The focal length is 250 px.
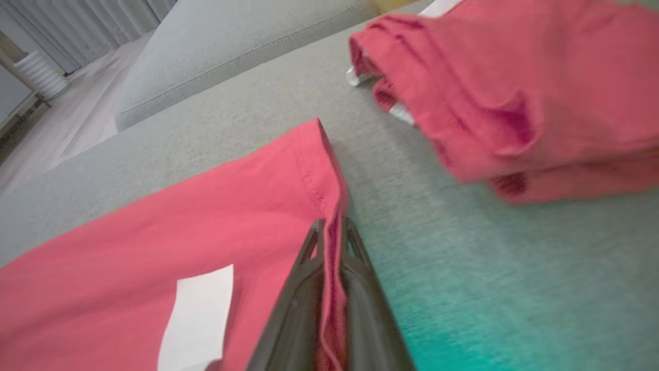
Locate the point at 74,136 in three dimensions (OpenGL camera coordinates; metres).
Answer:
(-1.559, 0.425, -1.480)

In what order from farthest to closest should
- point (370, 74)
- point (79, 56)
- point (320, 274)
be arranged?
point (79, 56), point (370, 74), point (320, 274)

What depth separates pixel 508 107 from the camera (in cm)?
7.7

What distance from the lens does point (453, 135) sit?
0.087 m

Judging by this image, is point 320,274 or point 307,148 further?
point 307,148

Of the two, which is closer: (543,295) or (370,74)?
(543,295)

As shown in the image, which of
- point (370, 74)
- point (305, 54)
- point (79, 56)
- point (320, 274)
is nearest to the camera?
point (320, 274)

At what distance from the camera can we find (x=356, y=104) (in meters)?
0.168

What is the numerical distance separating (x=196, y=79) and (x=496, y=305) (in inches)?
20.70

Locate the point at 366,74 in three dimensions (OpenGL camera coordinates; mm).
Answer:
(25, 91, -174)

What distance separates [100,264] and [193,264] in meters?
0.060

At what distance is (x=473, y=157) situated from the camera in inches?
3.23

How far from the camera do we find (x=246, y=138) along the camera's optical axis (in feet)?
0.582

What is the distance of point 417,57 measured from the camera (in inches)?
4.05

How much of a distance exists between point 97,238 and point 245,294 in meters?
0.111

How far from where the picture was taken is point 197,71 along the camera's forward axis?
0.440 metres

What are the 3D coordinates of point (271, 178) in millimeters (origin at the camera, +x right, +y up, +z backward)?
(-29, 14, -126)

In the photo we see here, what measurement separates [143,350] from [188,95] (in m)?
0.465

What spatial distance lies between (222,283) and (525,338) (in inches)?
4.45

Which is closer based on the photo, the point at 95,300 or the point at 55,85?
the point at 95,300

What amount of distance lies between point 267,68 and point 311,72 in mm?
73

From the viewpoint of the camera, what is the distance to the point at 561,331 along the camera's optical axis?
7.9 centimetres

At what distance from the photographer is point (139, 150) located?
22.0cm
